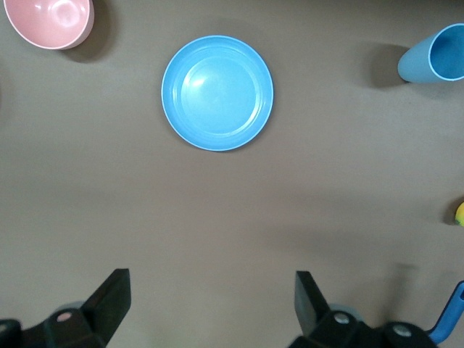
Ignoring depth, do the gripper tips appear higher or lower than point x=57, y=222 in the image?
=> lower
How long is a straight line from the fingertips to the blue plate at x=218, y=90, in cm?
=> 41.0cm
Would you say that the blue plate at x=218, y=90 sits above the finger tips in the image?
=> yes
